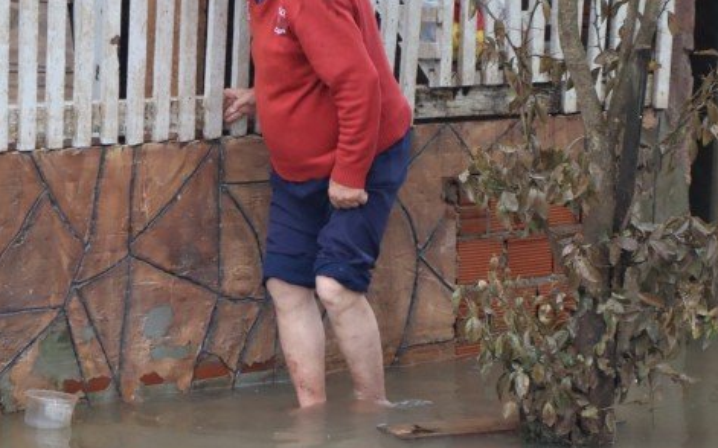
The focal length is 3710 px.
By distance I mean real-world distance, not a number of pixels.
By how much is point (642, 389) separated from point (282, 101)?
84.9 inches

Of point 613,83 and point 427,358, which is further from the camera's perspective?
point 427,358

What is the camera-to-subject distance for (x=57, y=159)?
494 inches

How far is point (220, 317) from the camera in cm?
1358

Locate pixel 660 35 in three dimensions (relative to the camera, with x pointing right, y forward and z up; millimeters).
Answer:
(1237, 15216, 772)

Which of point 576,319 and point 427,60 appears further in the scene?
point 427,60

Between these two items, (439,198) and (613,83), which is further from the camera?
(439,198)

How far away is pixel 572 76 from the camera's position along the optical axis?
11851mm

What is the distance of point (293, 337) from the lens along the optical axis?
12.9m

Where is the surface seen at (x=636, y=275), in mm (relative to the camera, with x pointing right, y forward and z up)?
(876, 11723, -161)

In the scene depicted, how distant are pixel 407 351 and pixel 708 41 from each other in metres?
2.80

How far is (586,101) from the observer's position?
11.8 meters

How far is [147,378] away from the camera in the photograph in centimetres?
1329

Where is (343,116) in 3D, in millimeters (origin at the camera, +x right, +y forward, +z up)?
(-49, 12038, 349)

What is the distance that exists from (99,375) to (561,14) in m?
2.29

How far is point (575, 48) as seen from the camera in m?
11.7

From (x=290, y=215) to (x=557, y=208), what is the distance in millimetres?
2580

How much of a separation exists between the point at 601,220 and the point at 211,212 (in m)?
2.02

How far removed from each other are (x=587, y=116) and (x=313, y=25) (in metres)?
0.92

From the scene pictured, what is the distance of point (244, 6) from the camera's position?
43.3 ft

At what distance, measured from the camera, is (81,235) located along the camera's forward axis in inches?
502
